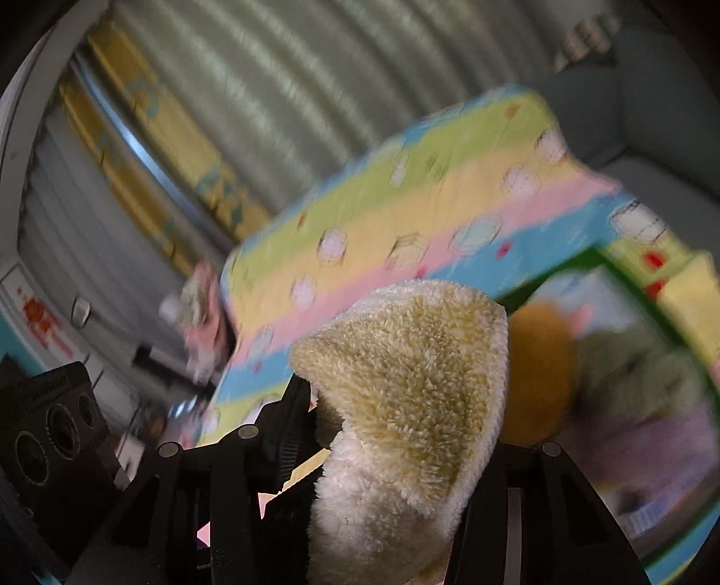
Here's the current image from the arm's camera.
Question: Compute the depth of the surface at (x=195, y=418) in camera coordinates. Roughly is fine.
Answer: It's about 51 in away.

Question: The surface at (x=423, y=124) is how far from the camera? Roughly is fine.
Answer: Somewhere near 21 in.

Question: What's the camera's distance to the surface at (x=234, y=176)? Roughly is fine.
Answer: It's roughly 37 in from the lens.

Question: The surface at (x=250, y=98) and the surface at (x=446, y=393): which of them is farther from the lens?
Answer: It's the surface at (x=250, y=98).

